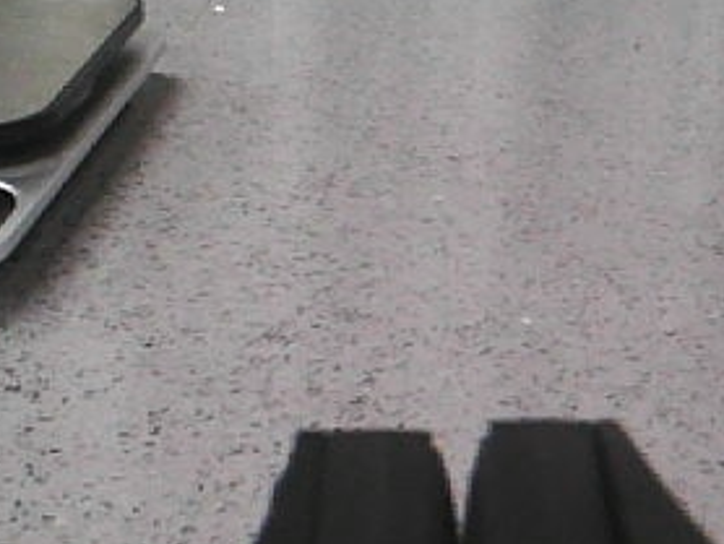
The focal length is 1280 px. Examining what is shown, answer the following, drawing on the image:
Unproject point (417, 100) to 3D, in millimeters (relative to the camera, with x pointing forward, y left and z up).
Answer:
(492, -22, 67)

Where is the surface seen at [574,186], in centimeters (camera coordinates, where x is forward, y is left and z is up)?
(42.4, -7.1, 2.9)

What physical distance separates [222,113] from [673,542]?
394mm

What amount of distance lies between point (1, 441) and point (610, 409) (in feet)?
0.46

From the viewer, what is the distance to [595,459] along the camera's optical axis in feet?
0.34

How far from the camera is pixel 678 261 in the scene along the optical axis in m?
0.38

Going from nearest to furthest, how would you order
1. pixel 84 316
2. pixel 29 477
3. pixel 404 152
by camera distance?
pixel 29 477
pixel 84 316
pixel 404 152

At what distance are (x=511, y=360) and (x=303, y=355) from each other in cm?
5.2

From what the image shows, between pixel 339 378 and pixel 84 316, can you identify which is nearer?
pixel 339 378

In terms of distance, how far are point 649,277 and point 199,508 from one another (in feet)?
0.52

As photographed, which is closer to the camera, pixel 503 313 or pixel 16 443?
pixel 16 443

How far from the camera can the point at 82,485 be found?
10.85 inches

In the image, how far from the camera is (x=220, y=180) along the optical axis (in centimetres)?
41.5

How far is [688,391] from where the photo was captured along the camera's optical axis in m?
0.32

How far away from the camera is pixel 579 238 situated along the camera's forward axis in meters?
0.39

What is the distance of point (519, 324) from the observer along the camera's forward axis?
1.121ft

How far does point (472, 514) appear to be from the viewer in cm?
9.9

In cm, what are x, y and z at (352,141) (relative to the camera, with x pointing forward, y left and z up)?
(45.1, 0.3, 4.6)

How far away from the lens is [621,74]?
533 mm

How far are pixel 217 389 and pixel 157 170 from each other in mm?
130

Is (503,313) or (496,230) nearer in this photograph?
(503,313)

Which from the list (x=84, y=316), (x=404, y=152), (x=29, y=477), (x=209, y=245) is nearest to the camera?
(x=29, y=477)
